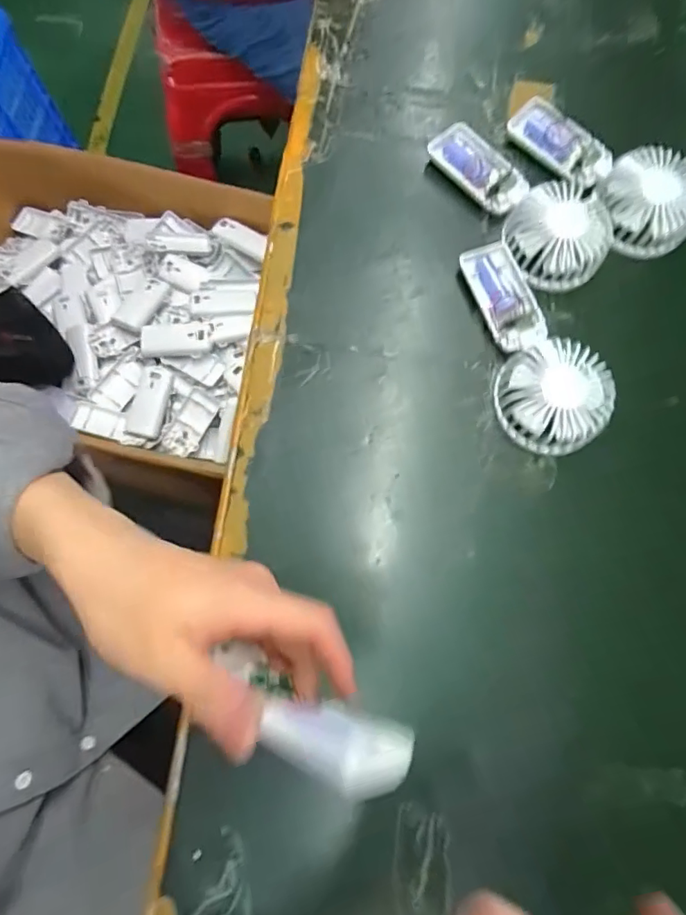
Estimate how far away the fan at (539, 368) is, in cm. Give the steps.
Endpoints: (459, 256), (603, 429)
Actual size ≈ 18.6 cm
Size in the image = √((603 − 459)² + (429 − 256)²) = 225 px
Focal length ≈ 490 px
Distance = focal length × actual size / size in the image = 490 × 18.6 / 225 = 40.5 cm
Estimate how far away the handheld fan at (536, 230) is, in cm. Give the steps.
Endpoints: (460, 122), (589, 281)
Actual size ≈ 18.5 cm
Size in the image = √((589 − 460)² + (281 − 122)²) = 205 px
Distance = focal length × actual size / size in the image = 490 × 18.5 / 205 = 44.2 cm
